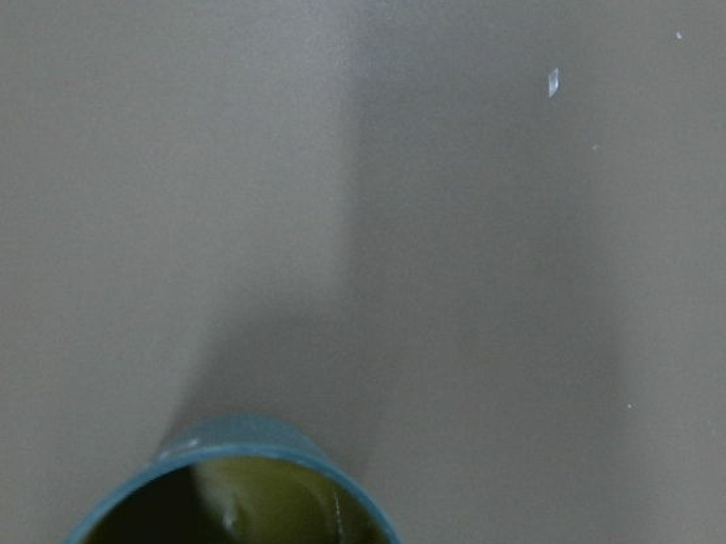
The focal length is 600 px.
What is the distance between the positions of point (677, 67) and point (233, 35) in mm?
192

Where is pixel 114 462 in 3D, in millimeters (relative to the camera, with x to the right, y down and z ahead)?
(-94, 72, 233)

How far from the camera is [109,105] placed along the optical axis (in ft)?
0.820

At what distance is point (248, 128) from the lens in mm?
250

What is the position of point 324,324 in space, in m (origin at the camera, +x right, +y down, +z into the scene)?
(-0.015, 0.021, 0.240)

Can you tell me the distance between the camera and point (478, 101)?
253 mm

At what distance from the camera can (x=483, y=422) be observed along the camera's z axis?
0.777 feet

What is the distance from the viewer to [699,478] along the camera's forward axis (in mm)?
235

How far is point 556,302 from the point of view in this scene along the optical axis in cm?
24.3

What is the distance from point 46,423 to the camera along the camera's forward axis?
0.234 m

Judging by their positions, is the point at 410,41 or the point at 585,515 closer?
the point at 585,515

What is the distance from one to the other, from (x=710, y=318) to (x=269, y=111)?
0.200 m

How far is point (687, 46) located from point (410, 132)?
129 mm

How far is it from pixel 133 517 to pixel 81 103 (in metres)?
0.164

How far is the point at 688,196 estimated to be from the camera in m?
0.249

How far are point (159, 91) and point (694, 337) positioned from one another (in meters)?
0.241

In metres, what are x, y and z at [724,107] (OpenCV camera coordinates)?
(0.156, -0.071, 0.254)

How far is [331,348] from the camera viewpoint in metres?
0.239

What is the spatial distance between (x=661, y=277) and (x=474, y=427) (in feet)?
0.323

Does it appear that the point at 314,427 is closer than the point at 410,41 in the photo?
Yes
